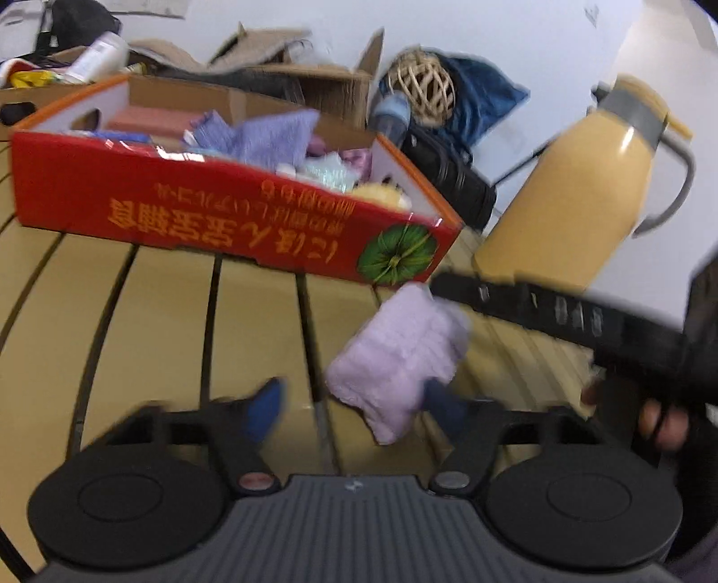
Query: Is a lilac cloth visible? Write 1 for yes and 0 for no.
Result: 1
